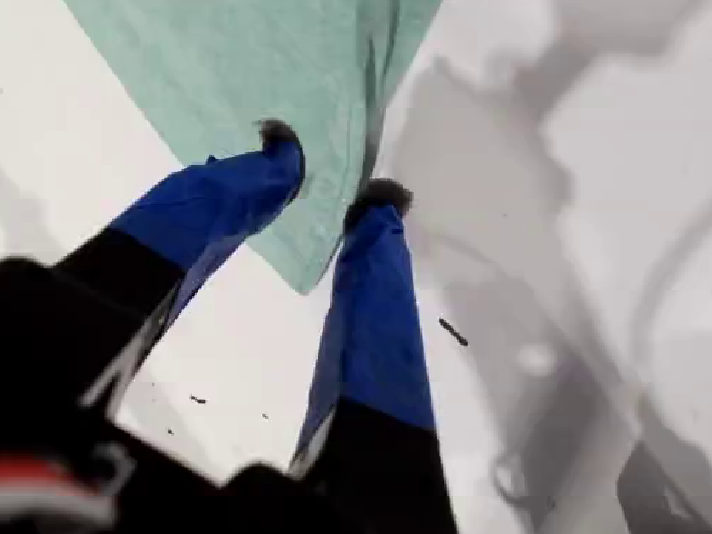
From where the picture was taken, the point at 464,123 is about 27.9 centimetres away.
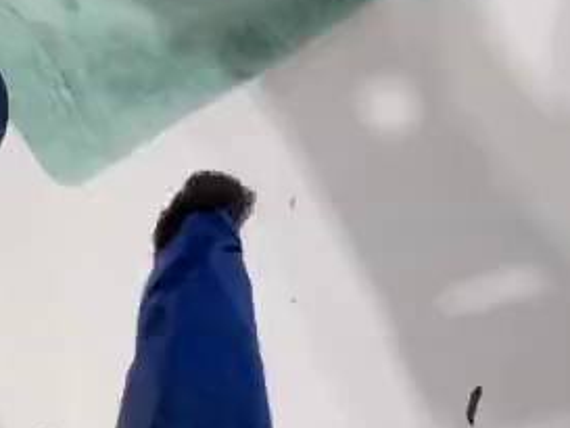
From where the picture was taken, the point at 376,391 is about 25.3 centimetres away.
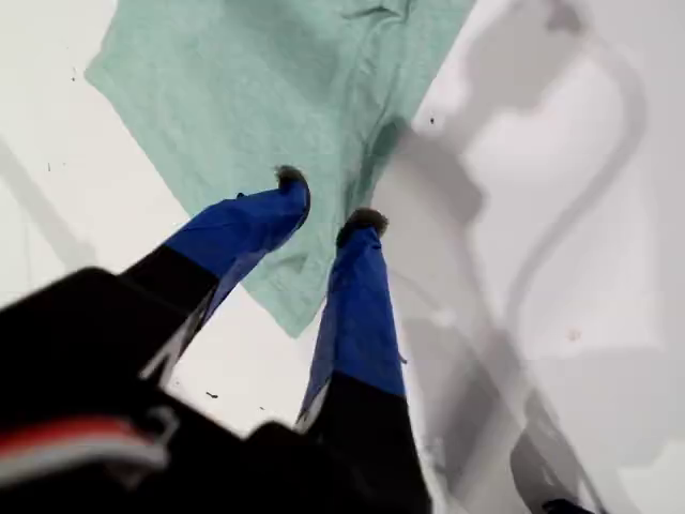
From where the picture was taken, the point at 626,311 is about 26.1 centimetres away.
